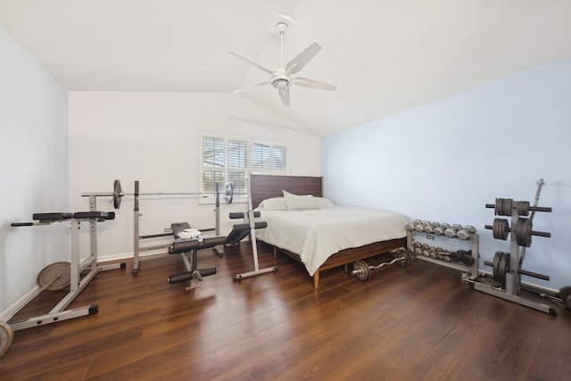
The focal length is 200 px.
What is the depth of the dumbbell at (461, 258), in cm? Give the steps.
Endpoints: (449, 257), (473, 258)
Physical size ~ 31.9 cm
Size in pixels = sqrt((473 - 449)**2 + (258 - 257)**2) = 24 px
Depth = focal length * physical size / size in pixels = 200 * 31.9 / 24 = 265.8 cm
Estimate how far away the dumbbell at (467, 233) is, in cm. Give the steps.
Endpoints: (456, 232), (475, 232)
Physical size ~ 24.9 cm
Size in pixels = 475 - 456 = 19 px
Depth = focal length * physical size / size in pixels = 200 * 24.9 / 19 = 262.1 cm
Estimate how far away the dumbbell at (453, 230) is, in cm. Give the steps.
Endpoints: (444, 230), (462, 229)
Physical size ~ 24.0 cm
Size in pixels = sqrt((462 - 444)**2 + (230 - 229)**2) = 18 px
Depth = focal length * physical size / size in pixels = 200 * 24.0 / 18 = 266.7 cm
